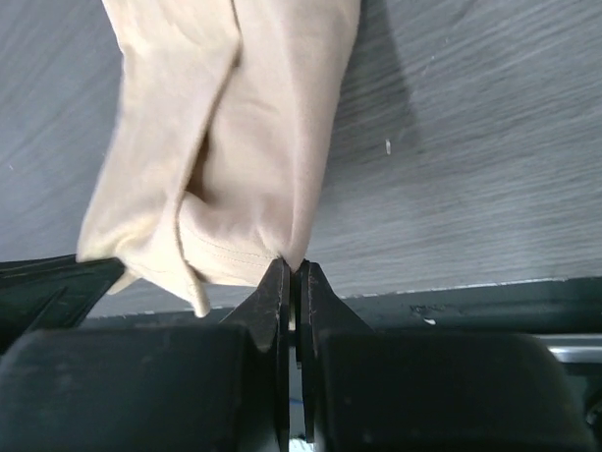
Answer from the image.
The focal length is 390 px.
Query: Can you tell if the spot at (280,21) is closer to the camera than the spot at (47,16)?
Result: yes
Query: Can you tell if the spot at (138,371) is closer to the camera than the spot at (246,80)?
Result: yes
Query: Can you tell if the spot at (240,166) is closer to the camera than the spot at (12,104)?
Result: yes
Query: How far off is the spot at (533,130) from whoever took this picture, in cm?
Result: about 18.4 cm
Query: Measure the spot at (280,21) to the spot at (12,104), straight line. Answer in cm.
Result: about 38.9 cm
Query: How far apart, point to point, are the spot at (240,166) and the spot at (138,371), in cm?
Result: about 18.2 cm
